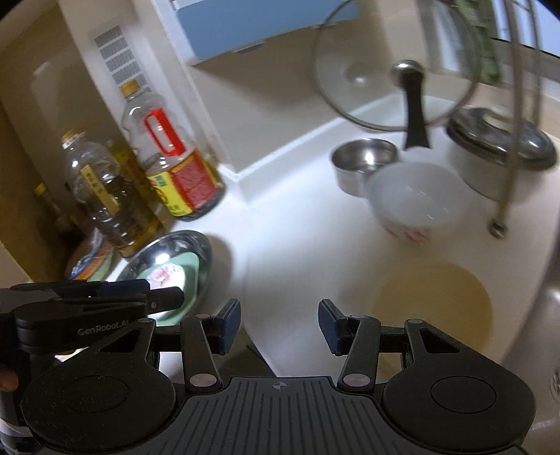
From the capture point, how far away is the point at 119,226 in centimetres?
42.2

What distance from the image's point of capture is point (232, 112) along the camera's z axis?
40.2 centimetres

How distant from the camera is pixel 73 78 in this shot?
456 mm

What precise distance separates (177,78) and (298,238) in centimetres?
36.8

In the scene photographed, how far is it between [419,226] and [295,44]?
15.32 inches

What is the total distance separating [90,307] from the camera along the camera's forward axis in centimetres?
11.6

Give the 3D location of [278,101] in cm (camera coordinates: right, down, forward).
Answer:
(1.3, -25.1, 43.1)

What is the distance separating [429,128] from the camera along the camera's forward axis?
0.46 meters

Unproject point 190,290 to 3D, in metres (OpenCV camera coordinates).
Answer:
(-0.109, 0.070, 0.336)

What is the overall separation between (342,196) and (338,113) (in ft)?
0.78

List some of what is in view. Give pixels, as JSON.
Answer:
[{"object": "pale yellow bowl", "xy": [434, 298]}, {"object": "small steel cup", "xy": [364, 165]}, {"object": "glass lid", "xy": [378, 70]}, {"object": "steel-lidded pot", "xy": [504, 147]}]

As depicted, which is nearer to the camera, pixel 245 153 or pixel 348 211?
pixel 348 211

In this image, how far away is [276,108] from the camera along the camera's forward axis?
43.8cm

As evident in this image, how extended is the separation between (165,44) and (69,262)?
1.687ft

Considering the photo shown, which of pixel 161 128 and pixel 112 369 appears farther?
pixel 161 128

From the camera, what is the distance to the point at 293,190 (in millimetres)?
458

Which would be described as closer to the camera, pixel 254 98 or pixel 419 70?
pixel 419 70

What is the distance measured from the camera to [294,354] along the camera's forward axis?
0.827ft
